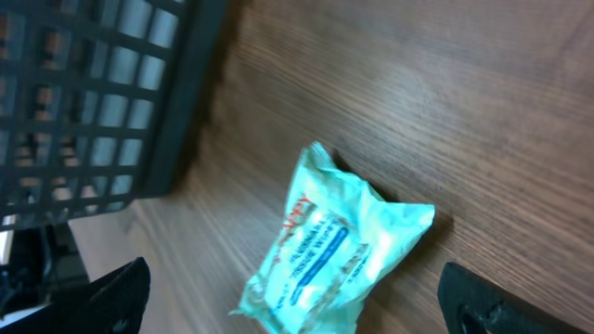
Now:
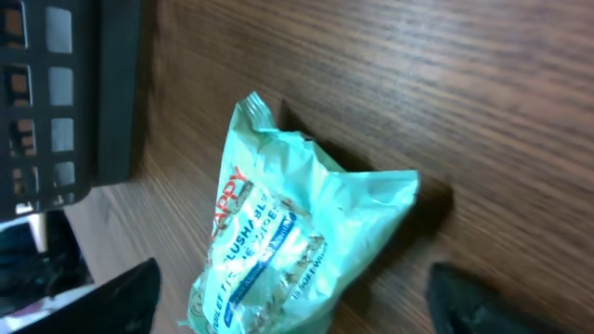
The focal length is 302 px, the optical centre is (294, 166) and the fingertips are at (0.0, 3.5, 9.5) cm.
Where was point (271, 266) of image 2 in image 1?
[330, 262]
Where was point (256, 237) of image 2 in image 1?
[317, 242]
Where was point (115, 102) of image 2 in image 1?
[173, 130]
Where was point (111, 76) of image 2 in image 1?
[175, 109]
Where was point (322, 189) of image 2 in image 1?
[369, 212]
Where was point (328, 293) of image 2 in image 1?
[372, 280]
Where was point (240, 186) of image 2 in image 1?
[307, 206]
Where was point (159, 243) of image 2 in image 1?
[191, 253]
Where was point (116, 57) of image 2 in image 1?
[182, 96]
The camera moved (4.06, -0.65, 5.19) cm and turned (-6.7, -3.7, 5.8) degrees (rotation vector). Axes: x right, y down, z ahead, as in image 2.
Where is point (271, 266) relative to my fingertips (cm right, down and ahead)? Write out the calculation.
In image 1: (330, 262)
Lens distortion: small
Corrected for the turn = (330, 262) rotated by (6.7, 3.7, -5.8) degrees = (356, 220)
Shift in x = 356 - 271 = 85 px
Pixels from centre = 356 - 294 = 62 px
Depth = (focal length × move right - pixels from centre × move ahead) / shift = (302 × 4.06 - 62 × 5.19) / 85 = (1226.12 - 321.78) / 85 = 904.34 / 85 = 10.6 cm
Right of the camera = (x - centre x) × depth / focal length = (271 - 294) × 10.6 / 302 = -0.8 cm
Down from the camera = (y - centre y) × depth / focal length = (266 - 166) × 10.6 / 302 = 3.5 cm
Offset = (right, down, depth) - fingertips = (-0.8, 3.5, 10.6) - (0.0, 3.5, 9.5) = (-0.8, 0.0, 1.1) cm
Between the fingers? maybe
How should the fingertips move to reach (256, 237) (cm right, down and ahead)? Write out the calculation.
In image 1: (317, 242)
Lens distortion: small
Corrected for the turn = (317, 242) rotated by (6.7, 3.7, -5.8) degrees = (342, 202)
Shift in x = 342 - 256 = 86 px
Pixels from centre = 342 - 294 = 48 px
Depth = (focal length × move right - pixels from centre × move ahead) / shift = (302 × 4.06 - 48 × 5.19) / 86 = (1226.12 - 249.12) / 86 = 977 / 86 = 11.4 cm
Right of the camera = (x - centre x) × depth / focal length = (256 - 294) × 11.4 / 302 = -1.4 cm
Down from the camera = (y - centre y) × depth / focal length = (237 - 166) × 11.4 / 302 = 2.7 cm
Offset = (right, down, depth) - fingertips = (-1.4, 2.7, 11.4) - (0.0, 3.5, 9.5) = (-1.4, -0.8, 1.9) cm
Between the fingers? no
